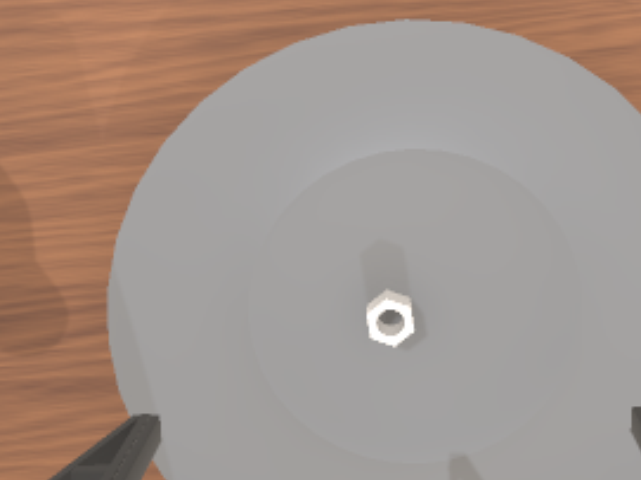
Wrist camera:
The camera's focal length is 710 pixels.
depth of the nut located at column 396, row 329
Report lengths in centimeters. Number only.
26.8
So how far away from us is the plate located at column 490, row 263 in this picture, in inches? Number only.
10.2
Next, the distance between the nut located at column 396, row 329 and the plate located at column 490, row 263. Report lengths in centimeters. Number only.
4.2
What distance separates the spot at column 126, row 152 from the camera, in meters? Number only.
0.266
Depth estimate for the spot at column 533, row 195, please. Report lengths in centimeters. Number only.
25.0
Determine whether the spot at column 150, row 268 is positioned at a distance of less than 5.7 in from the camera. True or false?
False.
